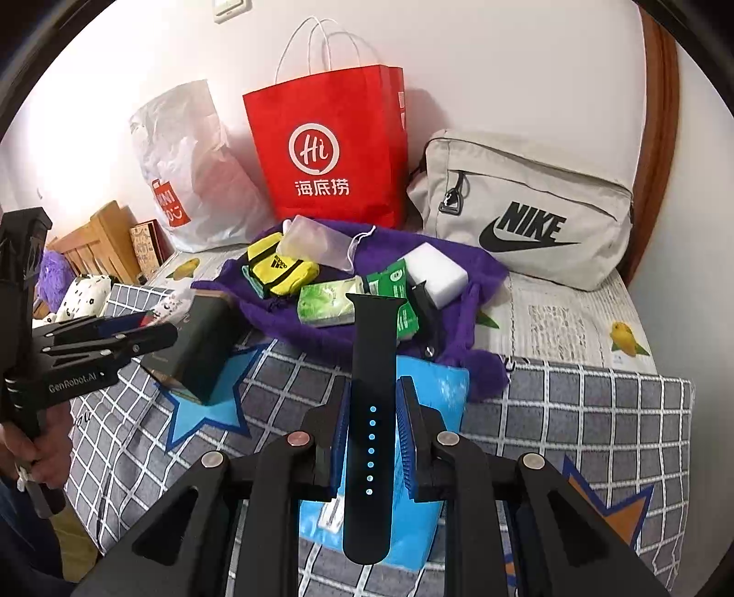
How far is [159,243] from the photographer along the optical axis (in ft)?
2.348

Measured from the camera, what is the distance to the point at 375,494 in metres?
0.101

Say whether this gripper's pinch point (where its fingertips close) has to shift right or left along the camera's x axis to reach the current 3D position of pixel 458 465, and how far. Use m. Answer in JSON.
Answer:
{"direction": "right", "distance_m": 0.022}

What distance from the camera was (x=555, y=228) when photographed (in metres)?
0.304

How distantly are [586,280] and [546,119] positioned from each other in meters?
0.289

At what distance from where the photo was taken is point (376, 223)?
0.431 meters

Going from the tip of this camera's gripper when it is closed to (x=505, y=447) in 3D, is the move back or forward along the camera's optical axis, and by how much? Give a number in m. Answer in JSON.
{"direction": "forward", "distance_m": 0.079}

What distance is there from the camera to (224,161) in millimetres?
395

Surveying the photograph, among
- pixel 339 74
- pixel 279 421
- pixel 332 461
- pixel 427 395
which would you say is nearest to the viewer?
pixel 332 461

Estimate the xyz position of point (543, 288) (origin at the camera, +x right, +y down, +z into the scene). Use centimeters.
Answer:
(23.9, -3.4, 34.4)

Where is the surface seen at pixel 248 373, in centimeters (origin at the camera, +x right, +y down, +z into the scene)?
(-13.9, 6.8, 28.9)

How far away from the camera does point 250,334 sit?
330mm

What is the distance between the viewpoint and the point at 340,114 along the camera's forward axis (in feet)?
1.028

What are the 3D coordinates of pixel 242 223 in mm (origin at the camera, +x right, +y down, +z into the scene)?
(-236, -161, 456)

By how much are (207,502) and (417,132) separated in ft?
1.744

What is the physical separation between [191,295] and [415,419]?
20.5 cm

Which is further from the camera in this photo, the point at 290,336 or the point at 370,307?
the point at 290,336

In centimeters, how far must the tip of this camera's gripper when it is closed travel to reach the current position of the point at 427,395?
7.9

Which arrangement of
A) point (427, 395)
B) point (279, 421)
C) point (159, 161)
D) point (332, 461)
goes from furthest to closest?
point (159, 161)
point (279, 421)
point (427, 395)
point (332, 461)

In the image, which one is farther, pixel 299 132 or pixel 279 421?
pixel 299 132

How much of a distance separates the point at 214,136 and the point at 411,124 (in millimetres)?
342

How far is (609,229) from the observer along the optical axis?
11.08 inches

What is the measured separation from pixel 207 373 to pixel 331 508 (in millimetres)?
205

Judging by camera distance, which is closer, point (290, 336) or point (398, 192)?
point (290, 336)

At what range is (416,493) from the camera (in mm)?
66

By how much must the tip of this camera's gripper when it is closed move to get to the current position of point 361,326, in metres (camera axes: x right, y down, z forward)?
(-0.006, -0.030, 0.007)

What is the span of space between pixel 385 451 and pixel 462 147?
1.237ft
